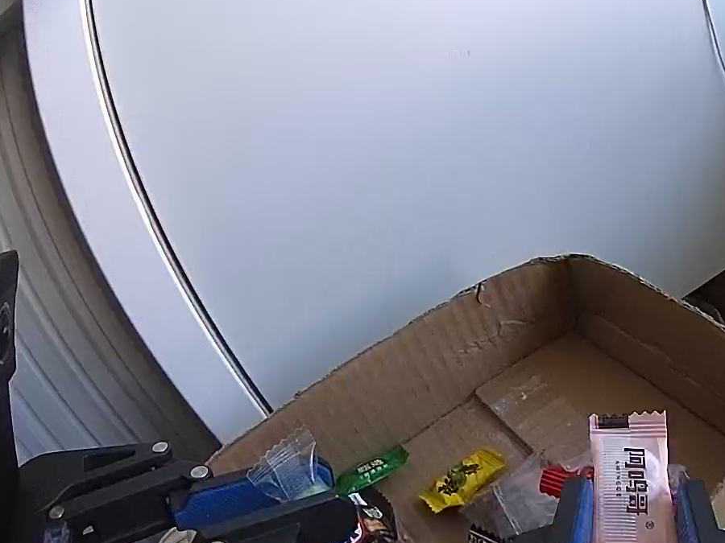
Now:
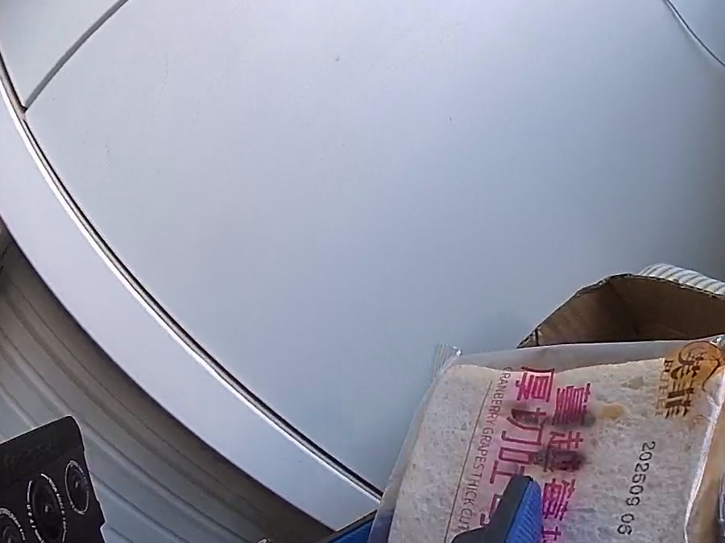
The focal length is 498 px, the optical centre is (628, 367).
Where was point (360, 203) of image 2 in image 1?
[351, 101]
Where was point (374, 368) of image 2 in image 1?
[305, 274]
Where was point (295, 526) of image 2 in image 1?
[175, 419]
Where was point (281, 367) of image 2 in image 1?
[214, 240]
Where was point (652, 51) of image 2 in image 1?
[677, 62]
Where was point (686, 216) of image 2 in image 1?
[653, 230]
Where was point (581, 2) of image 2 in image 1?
out of view
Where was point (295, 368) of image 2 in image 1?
[227, 246]
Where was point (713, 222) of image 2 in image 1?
[676, 245]
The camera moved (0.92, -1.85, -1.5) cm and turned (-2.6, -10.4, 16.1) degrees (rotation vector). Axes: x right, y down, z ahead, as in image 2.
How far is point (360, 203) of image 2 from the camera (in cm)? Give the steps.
Same point in image 1: (351, 101)
Lens distortion: too large to triangulate
Depth by eye ≈ 25.7 cm
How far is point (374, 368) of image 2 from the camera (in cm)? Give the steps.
Same point in image 1: (305, 274)
Lens distortion: too large to triangulate
Depth by eye ≈ 29.9 cm
